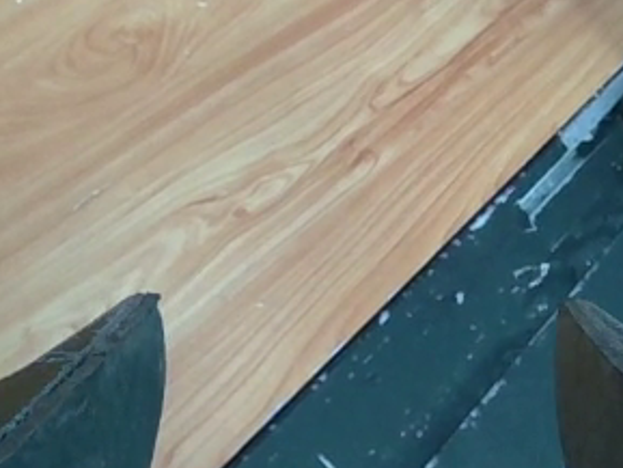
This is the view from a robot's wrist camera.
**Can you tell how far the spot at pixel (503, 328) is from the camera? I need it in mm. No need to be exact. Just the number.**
454

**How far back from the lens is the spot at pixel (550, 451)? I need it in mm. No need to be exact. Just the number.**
443

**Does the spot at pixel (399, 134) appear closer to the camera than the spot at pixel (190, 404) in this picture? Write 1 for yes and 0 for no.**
0

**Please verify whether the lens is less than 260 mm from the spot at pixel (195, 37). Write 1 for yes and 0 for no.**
0

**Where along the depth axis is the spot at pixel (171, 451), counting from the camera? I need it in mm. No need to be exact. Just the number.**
374

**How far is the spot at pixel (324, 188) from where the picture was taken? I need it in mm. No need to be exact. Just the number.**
435

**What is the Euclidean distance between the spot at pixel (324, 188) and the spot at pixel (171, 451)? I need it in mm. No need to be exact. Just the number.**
137

